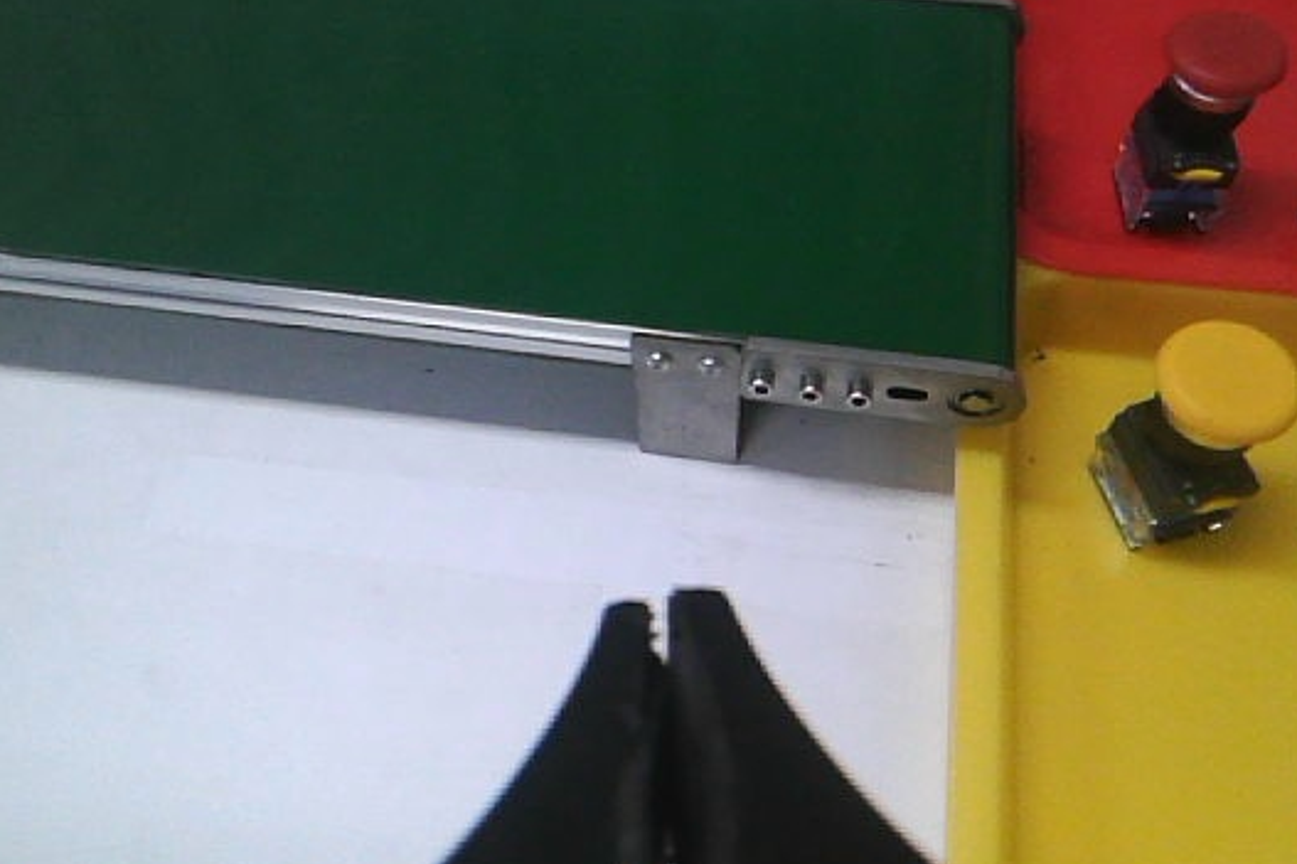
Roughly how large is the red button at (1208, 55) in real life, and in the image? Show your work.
Real size ~ 3.6 cm
Edges: (1167, 55), (1285, 55)
Size in pixels = 1285 - 1167 = 118 px
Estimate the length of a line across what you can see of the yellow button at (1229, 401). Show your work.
Real size ~ 3.5 cm
Edges: (1229, 323), (1229, 446)
Size in pixels = 446 - 323 = 123 px
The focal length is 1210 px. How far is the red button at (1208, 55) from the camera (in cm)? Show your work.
Distance = focal length * real size / size in pixels = 1210 * 3.6 / 118 = 36.9 cm
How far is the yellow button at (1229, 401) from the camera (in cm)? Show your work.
Distance = focal length * real size / size in pixels = 1210 * 3.5 / 123 = 34.4 cm
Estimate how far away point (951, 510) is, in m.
0.391
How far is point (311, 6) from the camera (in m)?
0.428
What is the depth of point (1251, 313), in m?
0.403
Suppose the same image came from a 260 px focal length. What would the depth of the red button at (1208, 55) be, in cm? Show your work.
Distance = focal length * real size / size in pixels = 260 * 3.6 / 118 = 7.9 cm
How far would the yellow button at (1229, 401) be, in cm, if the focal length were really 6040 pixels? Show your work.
Distance = focal length * real size / size in pixels = 6040 * 3.5 / 123 = 171.9 cm
